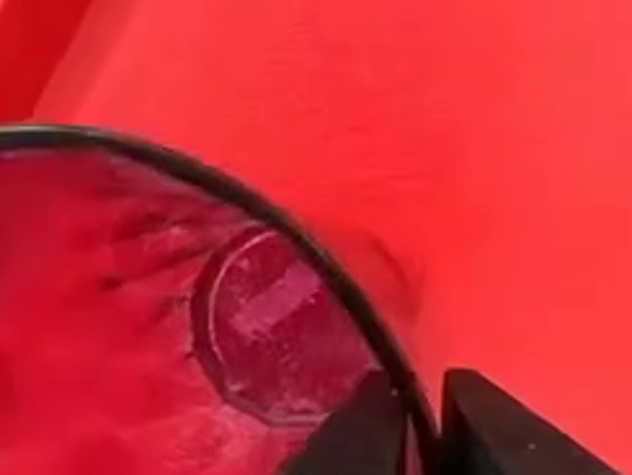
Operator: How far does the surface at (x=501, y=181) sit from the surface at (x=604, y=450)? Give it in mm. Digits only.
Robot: 83
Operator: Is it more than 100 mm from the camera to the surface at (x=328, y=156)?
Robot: Yep
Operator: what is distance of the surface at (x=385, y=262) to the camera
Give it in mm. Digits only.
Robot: 243
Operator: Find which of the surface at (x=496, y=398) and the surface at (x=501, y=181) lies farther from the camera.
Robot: surface at (x=501, y=181)
